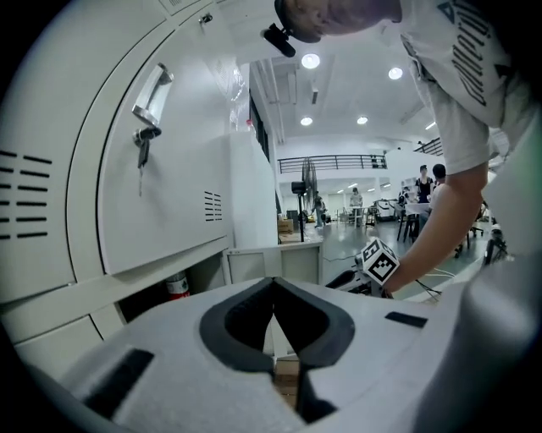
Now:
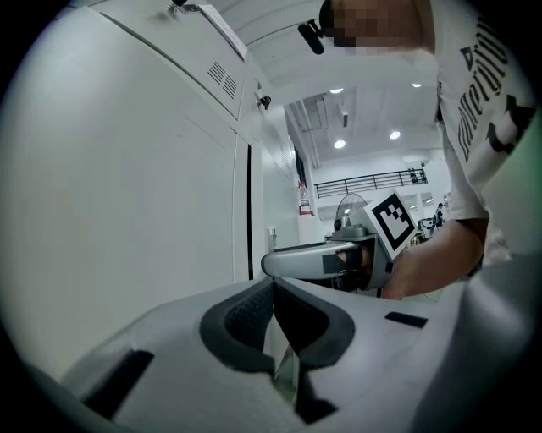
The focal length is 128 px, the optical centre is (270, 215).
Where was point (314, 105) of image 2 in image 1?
[285, 78]
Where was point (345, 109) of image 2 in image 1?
[316, 87]
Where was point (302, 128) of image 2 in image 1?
[270, 99]
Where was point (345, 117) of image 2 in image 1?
[315, 94]
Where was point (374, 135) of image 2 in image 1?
[342, 118]
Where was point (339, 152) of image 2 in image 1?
[305, 130]
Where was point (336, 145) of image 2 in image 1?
[303, 122]
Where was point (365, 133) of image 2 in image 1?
[333, 114]
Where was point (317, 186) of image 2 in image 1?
[280, 161]
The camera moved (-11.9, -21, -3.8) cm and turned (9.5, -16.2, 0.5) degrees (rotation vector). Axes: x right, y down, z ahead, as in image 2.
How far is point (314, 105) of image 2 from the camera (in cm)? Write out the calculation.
In image 1: (285, 78)
Lens distortion: too large to triangulate
Depth ~ 321.5 cm
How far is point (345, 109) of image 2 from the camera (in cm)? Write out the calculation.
In image 1: (316, 87)
Lens distortion: too large to triangulate
Depth ~ 312.9 cm
